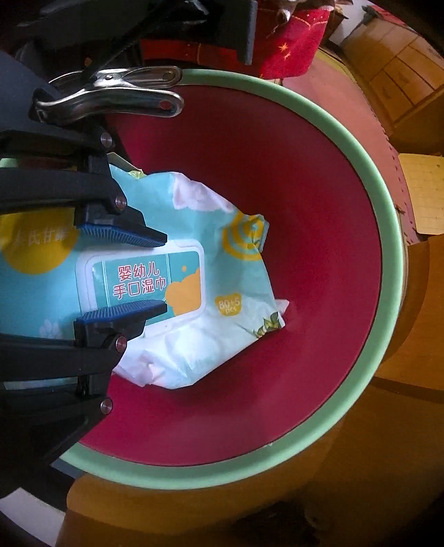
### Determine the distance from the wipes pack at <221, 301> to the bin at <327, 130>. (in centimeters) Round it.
15 cm.

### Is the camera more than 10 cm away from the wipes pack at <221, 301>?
Yes.

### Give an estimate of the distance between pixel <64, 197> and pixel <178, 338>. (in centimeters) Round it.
12 cm.

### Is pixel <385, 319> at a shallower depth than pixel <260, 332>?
Yes.

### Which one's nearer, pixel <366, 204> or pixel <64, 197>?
Pixel <64, 197>.

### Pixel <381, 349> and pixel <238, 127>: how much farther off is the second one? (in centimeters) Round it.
5 cm.

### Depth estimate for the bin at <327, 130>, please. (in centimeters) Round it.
10 cm.

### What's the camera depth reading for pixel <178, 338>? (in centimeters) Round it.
14 cm.

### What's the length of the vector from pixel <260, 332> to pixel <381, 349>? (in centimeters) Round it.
10 cm.

